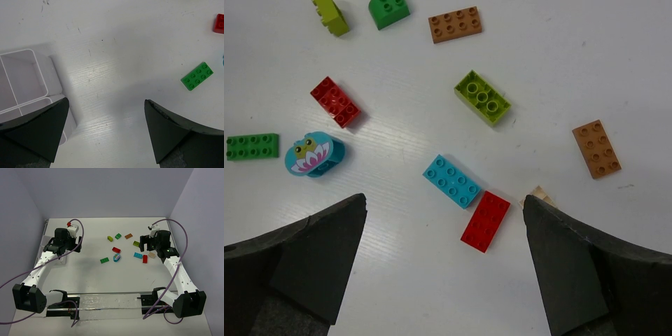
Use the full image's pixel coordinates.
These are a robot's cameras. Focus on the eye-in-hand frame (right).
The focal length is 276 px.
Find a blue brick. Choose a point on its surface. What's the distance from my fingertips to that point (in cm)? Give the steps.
Where the fingertips would meet: at (443, 200), depth ≈ 14.9 cm
Blue brick: at (452, 180), depth ≈ 31.5 cm
Forward = object depth − fingertip depth = 31.5 − 14.9 = 16.6 cm
Right of the fingertips ≈ 0.3 cm
Down from the fingertips ≈ -0.2 cm
Straight-line distance = √(forward² + right² + down²) = √(16.6² + 0.3² + (-0.2)²) = 16.6 cm
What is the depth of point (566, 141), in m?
0.329
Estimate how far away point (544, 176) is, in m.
0.327
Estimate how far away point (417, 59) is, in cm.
35.2
